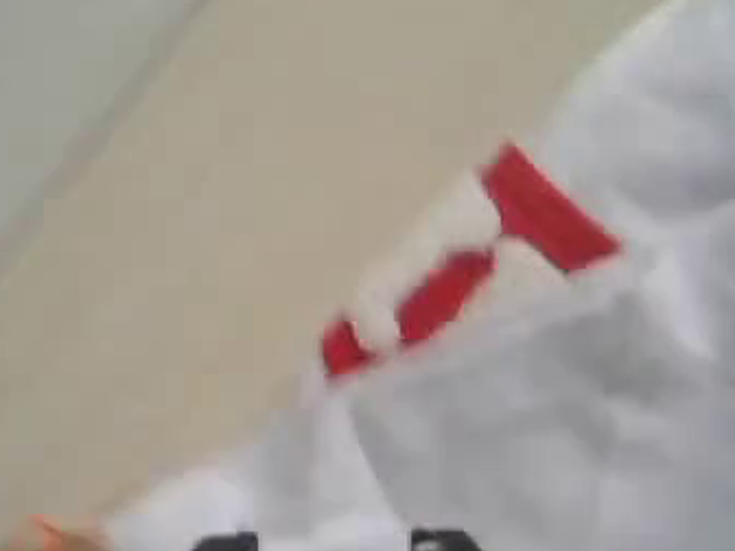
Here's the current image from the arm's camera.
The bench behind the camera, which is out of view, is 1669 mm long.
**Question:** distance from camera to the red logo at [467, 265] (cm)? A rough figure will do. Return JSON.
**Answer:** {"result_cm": 24}

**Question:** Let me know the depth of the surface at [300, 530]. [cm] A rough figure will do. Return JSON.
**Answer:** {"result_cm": 26}

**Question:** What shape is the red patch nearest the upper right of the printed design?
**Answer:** It is a slanted, four-sided band.

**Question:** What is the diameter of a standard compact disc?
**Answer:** A standard compact disc is 120 mm in diameter.

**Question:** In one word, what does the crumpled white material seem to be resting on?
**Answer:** Table

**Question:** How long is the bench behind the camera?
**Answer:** The bench behind the camera is 1669 mm long.

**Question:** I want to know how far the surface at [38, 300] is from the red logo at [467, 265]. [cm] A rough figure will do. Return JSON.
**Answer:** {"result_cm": 17}

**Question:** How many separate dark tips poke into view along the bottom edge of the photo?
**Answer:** There are two dark tips along the bottom edge.

